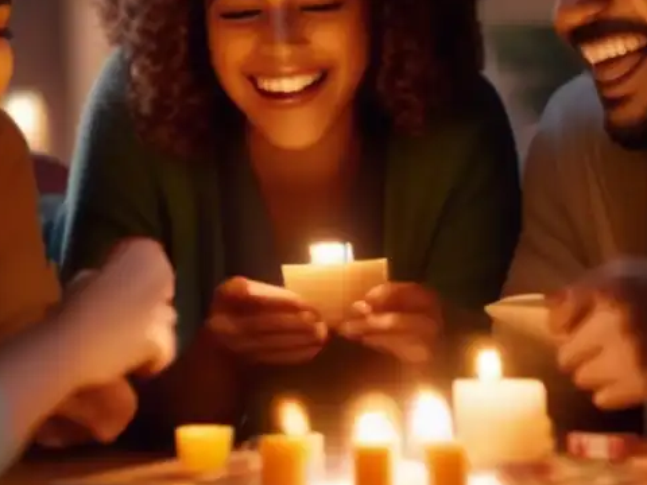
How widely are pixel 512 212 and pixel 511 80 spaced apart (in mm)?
1436

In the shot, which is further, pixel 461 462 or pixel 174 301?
pixel 174 301

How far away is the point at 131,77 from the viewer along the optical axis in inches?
70.7

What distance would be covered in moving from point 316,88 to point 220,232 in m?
0.18

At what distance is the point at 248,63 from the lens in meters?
1.69

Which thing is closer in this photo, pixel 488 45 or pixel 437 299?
pixel 437 299

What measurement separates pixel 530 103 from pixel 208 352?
4.99 ft

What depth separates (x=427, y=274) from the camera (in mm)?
1761

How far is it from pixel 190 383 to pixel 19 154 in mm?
265

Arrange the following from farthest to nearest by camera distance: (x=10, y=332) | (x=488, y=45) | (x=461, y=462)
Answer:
(x=488, y=45)
(x=10, y=332)
(x=461, y=462)

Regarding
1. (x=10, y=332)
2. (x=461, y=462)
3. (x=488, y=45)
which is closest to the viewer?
(x=461, y=462)

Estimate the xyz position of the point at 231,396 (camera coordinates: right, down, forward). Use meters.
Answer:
(-0.09, 0.14, 1.73)

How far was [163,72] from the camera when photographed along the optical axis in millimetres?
1767

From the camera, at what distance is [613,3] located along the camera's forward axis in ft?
5.26

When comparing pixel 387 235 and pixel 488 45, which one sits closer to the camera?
pixel 387 235

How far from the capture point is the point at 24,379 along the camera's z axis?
109 centimetres

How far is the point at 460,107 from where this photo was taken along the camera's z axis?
5.91ft

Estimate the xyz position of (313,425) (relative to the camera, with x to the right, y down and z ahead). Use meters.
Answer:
(-0.01, 0.17, 1.76)

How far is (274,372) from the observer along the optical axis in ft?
6.00

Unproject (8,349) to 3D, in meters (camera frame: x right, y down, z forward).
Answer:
(-0.19, 0.07, 1.11)

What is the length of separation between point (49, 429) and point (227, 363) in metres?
0.23

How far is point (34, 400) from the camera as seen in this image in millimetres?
1091

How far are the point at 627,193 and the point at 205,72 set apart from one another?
0.42 metres
